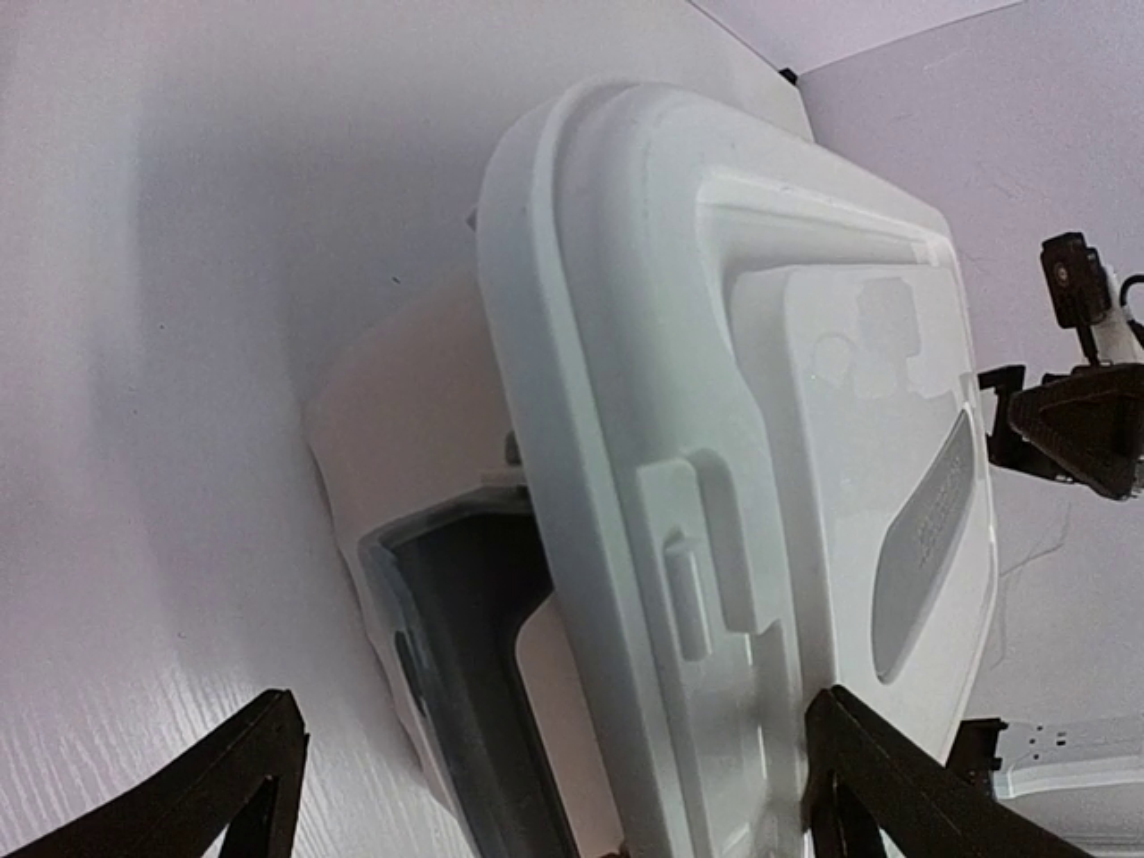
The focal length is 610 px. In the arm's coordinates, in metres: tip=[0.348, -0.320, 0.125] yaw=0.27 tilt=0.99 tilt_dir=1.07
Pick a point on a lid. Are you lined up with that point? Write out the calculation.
Lid: pixel (724, 311)
Where the gripper would land if it went straight down: (553, 732)
Error right in the picture ≈ -0.003 m
Error up in the picture ≈ 0.064 m
Picture right, in the arm's axes = (cos(yaw), sin(yaw)) = (cos(0.27), sin(0.27)) = (0.964, 0.267)
Picture up, in the arm's axes = (-sin(yaw), cos(yaw)) = (-0.267, 0.964)
Move = error right × picture right + error up × picture up = -0.003 × (0.964, 0.267) + 0.064 × (-0.267, 0.964) = (-0.020, 0.061) m
New position = tip + move = (0.348, -0.320) + (-0.020, 0.061) = (0.328, -0.259) m
Length of the move = √((-0.020)² + 0.061²) = 0.064 m
Lined up (within 0.02 m)? 0.064 ≥ 0.02, so no
